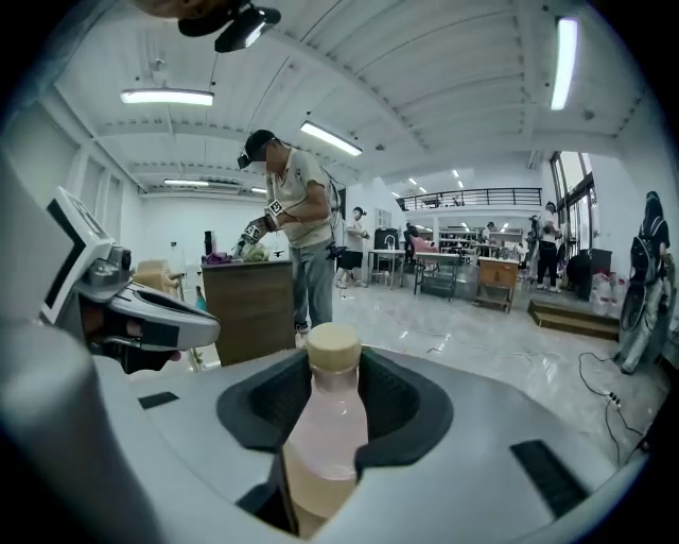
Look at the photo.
- Of the two, the spot at x=209, y=269 and the spot at x=323, y=129, which one is farther back?
= spot at x=323, y=129
- Of the two, the spot at x=192, y=237 and the spot at x=372, y=292, which one is farther back?
= spot at x=192, y=237
- Of the two, the spot at x=228, y=173 and the spot at x=282, y=264, which one is farther back?
= spot at x=228, y=173
- What's the 3D distance the spot at x=228, y=173 to the spot at x=400, y=258 in centimeters? Round it. Digits only.
= 467
- I want to know how far the spot at x=400, y=258 is from the camera. Give it in centimeters. Round it. Digits only.
= 328
- Report the point-to-point distance between the spot at x=282, y=264 and the spot at x=372, y=292. Give it in centimeters. Round it. Digits only.
= 226
